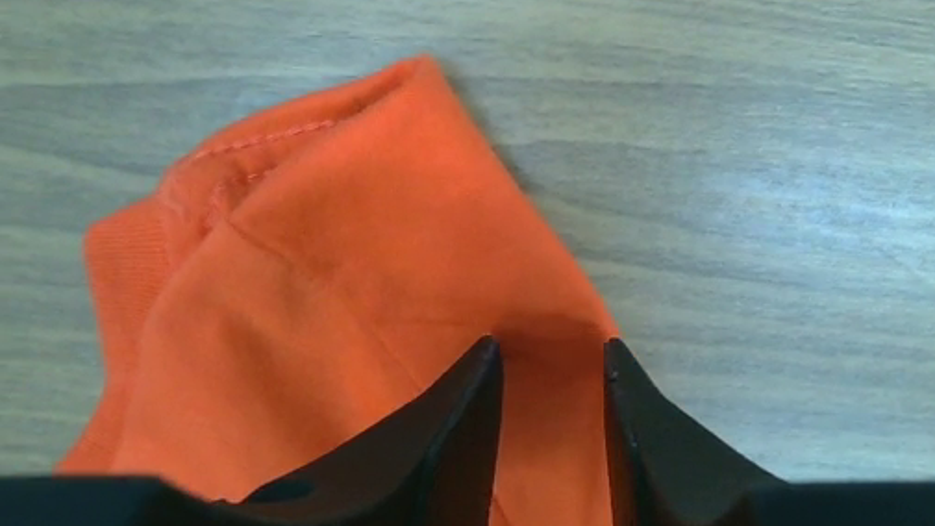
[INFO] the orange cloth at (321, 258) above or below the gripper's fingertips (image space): above
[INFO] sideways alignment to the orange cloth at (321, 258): 5 centimetres left
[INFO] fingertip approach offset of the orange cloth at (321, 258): 2 centimetres
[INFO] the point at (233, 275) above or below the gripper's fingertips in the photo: above
